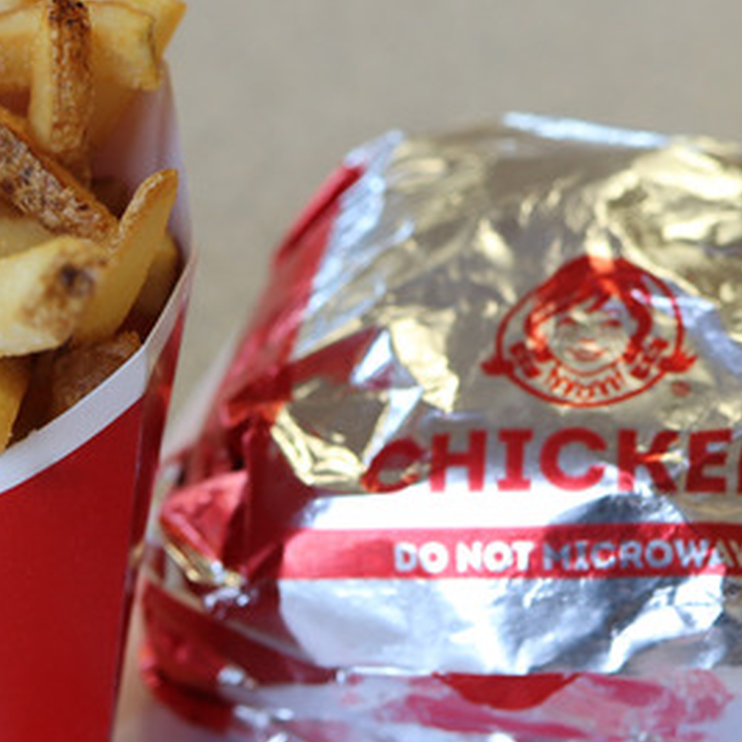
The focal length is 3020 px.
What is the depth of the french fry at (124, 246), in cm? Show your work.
Edge pixels: (171, 169), (89, 343)
Physical span ~ 2.4 cm
Span in pixels = sqrt((171 - 89)**2 + (343 - 169)**2) = 192 px
Distance from the camera = focal length * physical span / span in pixels = 3020 * 2.4 / 192 = 37.8 cm
